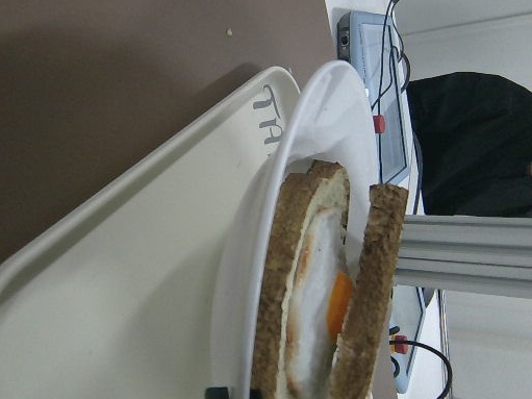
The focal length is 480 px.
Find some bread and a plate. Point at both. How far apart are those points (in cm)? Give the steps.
Bread: at (369, 305), depth ≈ 22.0 cm
Plate: at (329, 126), depth ≈ 26.9 cm
Gap across the image ≈ 8.5 cm
Depth gap = 26.9 - 22.0 = 4.9 cm
Total distance = sqrt(gap across the image^2 + depth gap^2) = sqrt(8.5^2 + 4.9^2) = 9.8 cm
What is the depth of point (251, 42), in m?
0.31
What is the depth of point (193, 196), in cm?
25.3
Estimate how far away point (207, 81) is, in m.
0.27
